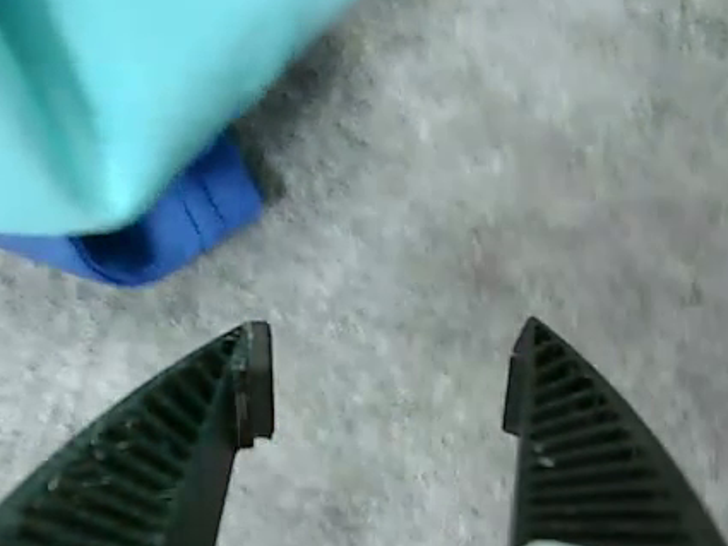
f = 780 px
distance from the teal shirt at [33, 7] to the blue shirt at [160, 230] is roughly 66 mm
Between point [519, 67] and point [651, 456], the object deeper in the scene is point [519, 67].
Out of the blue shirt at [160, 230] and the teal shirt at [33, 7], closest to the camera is the teal shirt.
